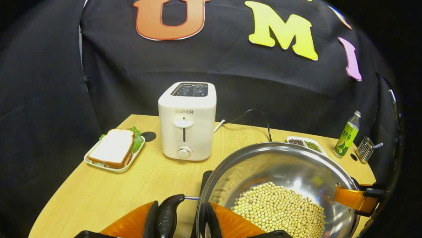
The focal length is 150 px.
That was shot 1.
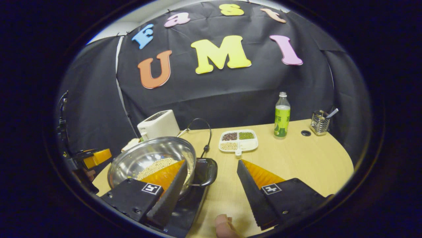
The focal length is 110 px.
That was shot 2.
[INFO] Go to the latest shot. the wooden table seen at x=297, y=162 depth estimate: 24.0 cm
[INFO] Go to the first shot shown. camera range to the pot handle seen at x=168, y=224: 8.6 cm
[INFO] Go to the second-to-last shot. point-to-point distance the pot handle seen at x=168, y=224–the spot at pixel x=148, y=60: 57.9 cm
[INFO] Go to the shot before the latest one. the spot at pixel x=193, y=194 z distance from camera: 24.0 cm
